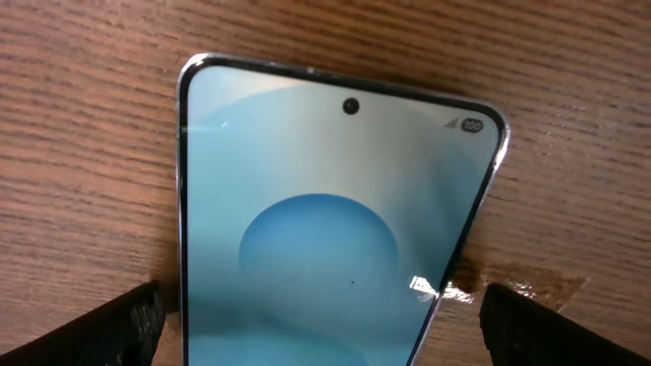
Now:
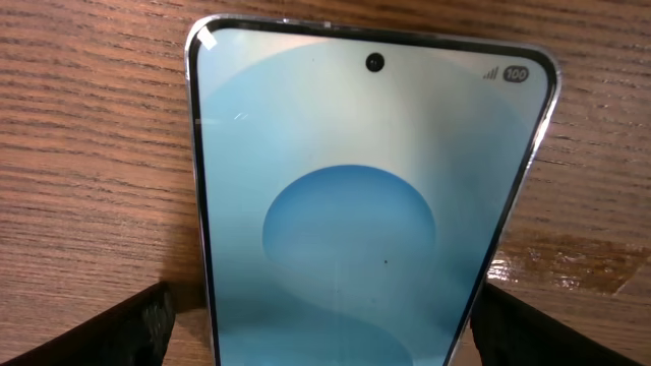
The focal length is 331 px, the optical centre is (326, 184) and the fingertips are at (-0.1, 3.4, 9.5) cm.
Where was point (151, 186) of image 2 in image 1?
[132, 200]
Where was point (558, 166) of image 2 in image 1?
[508, 202]
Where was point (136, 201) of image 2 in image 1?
[116, 214]
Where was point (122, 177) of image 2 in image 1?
[104, 190]
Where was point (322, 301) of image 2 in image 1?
[291, 316]
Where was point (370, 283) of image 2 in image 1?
[337, 300]
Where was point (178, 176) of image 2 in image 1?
[160, 192]
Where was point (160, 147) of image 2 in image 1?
[144, 165]
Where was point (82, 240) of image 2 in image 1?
[57, 249]
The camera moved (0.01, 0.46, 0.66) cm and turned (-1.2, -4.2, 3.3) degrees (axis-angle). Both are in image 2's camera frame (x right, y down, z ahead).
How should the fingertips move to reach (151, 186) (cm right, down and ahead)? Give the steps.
Same point in image 1: (132, 200)
Lens distortion: small
Without the rotation = (132, 200) rotated by (1.2, 4.2, -3.3) degrees = (164, 203)
Parallax in y = 203 - 186 = 17 px
Pixels from centre = 203 - 184 = 19 px
Depth = (focal length * move down - pixels from centre * move ahead) / parallax = (331 * 0.46 - 19 * 0.66) / 17 = (152.26 - 12.54) / 17 = 139.72 / 17 = 8.2 cm
Right of the camera = (x - centre x) * depth / focal length = (151 - 326) * 8.2 / 331 = -4.3 cm
Down from the camera = (y - centre y) * depth / focal length = (186 - 184) * 8.2 / 331 = 0.0 cm
Offset = (right, down, depth) - fingertips = (-4.3, 0.0, 8.2) - (-0.1, 3.4, 9.5) = (-4.2, -3.4, -1.3) cm
Would closing now pinch that exact spot? no
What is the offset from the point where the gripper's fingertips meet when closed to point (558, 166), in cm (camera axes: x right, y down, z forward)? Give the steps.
Same point in image 1: (508, 202)
Lens distortion: small
Without the rotation = (508, 202) rotated by (1.2, 4.2, -3.3) degrees = (541, 184)
Parallax in y = 184 - 166 = 18 px
Pixels from centre = 184 - 184 = 0 px
Depth = (focal length * move down - pixels from centre * move ahead) / parallax = (331 * 0.46 - 0 * 0.66) / 18 = (152.26 - 0) / 18 = 152.26 / 18 = 8.5 cm
Right of the camera = (x - centre x) * depth / focal length = (558 - 326) * 8.5 / 331 = 6.0 cm
Down from the camera = (y - centre y) * depth / focal length = (166 - 184) * 8.5 / 331 = -0.5 cm
Offset = (right, down, depth) - fingertips = (6.0, -0.5, 8.5) - (-0.1, 3.4, 9.5) = (6.1, -3.9, -1.0) cm
Would closing now pinch that exact spot? no
